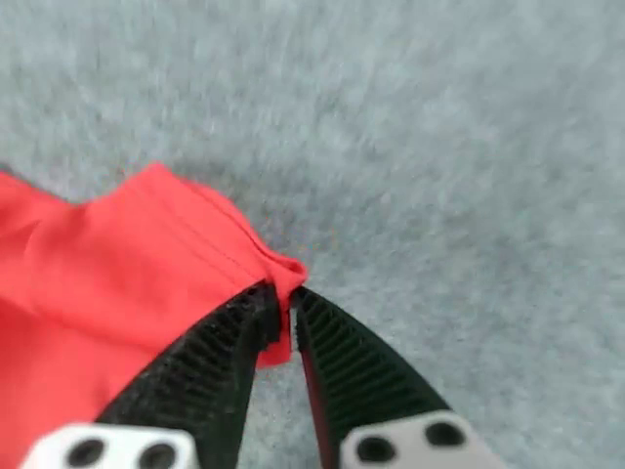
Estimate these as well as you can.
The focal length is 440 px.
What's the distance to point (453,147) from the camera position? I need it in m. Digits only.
0.219
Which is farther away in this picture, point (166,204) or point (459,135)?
point (459,135)
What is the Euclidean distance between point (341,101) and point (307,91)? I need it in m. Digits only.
0.017
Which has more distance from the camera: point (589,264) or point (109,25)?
point (589,264)
